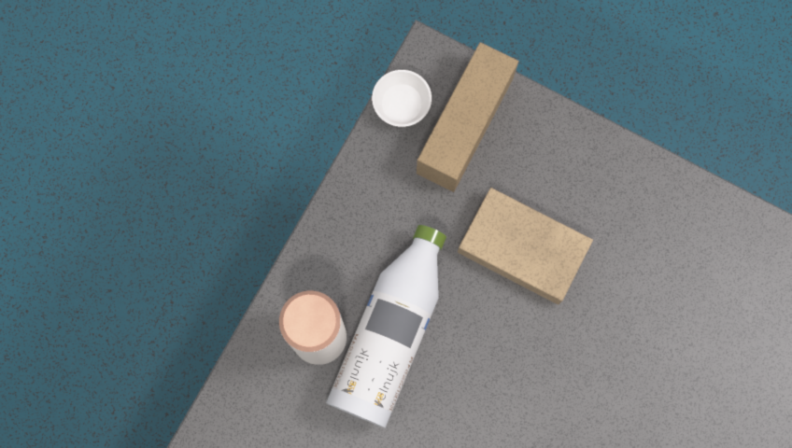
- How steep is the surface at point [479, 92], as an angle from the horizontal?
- 0°
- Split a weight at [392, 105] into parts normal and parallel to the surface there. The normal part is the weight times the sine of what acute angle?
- 90°
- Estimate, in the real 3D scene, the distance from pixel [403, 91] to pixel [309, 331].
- 30.0 cm
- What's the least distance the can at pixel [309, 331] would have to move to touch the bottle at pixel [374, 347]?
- 0.6 cm
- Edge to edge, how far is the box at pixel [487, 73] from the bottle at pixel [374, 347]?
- 5.1 cm
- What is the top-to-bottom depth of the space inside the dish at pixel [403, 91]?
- 1.6 cm
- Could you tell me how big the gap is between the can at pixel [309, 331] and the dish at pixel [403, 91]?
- 19.4 cm
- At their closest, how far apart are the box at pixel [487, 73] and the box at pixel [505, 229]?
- 3.1 cm
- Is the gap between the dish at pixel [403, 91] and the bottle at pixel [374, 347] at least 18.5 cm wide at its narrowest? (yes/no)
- No
